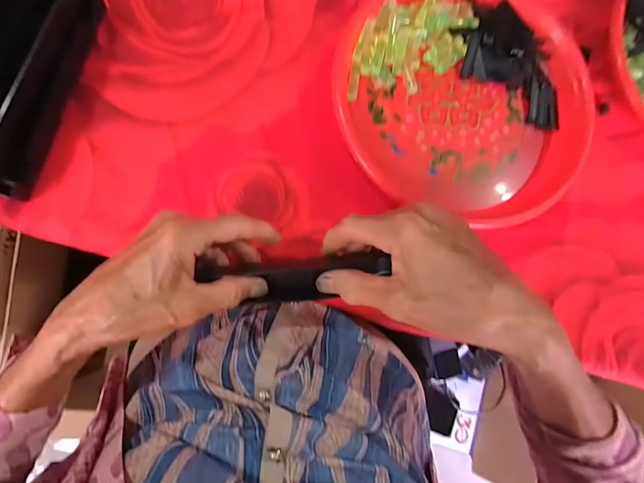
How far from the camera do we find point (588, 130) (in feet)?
1.288

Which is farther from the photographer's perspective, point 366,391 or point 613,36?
point 613,36

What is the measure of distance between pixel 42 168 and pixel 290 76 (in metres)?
0.243

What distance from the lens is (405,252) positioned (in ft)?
0.758

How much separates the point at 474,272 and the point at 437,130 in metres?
0.211

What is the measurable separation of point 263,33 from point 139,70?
12.6 centimetres

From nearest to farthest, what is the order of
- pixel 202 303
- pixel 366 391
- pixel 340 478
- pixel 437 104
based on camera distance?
pixel 202 303 → pixel 340 478 → pixel 366 391 → pixel 437 104

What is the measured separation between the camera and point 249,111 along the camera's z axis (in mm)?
359

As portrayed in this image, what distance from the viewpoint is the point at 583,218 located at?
1.362 ft

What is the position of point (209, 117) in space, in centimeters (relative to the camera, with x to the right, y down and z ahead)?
(-10.8, -11.7, 35.4)

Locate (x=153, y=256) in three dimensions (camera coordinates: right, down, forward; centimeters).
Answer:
(-10.4, 0.9, 22.8)

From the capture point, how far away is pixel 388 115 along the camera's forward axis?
0.383 meters

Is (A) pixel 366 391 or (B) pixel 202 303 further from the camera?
(A) pixel 366 391

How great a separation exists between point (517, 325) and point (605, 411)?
0.104 metres

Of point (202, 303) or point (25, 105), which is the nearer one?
point (202, 303)

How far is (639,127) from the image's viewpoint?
1.376ft

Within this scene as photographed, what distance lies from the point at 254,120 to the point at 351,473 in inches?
11.68

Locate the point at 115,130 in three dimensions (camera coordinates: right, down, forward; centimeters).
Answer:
(-19.1, -10.2, 33.5)

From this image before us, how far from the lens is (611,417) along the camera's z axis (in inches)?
10.37

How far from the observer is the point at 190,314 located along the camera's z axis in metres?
0.239

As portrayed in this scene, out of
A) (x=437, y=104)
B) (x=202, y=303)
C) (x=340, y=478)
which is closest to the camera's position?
(x=202, y=303)

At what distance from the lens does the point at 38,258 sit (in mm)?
572

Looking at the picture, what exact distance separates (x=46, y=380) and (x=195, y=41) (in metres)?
0.312
